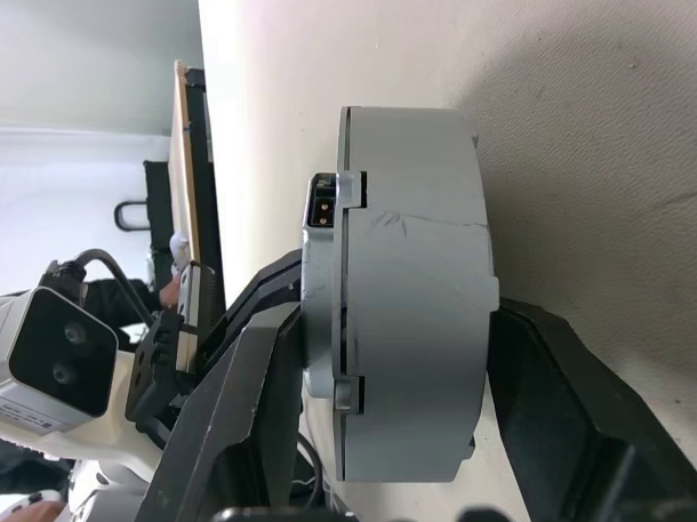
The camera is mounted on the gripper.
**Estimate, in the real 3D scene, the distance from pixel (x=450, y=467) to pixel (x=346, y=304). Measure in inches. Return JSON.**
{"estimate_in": 1.8}

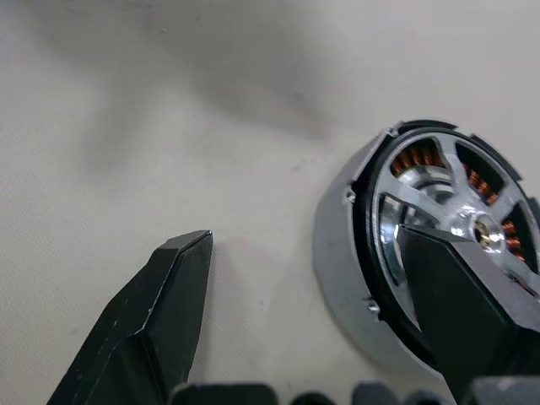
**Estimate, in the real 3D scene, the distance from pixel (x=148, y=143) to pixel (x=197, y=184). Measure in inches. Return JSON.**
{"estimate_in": 0.9}

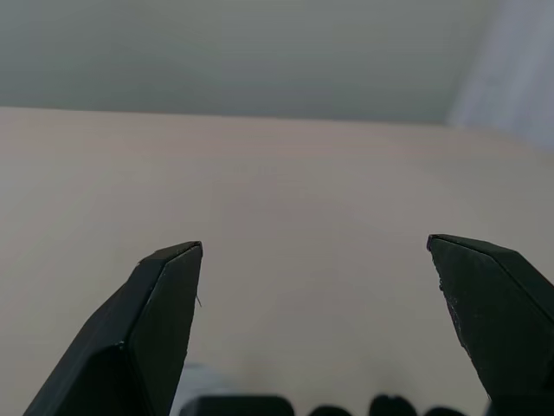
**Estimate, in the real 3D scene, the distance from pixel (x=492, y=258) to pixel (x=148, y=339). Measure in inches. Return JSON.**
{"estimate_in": 2.9}

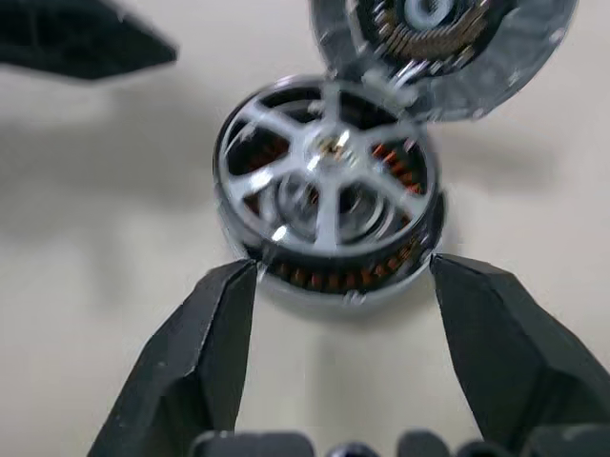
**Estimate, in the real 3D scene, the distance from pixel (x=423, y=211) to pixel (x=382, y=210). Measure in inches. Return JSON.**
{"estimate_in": 0.6}

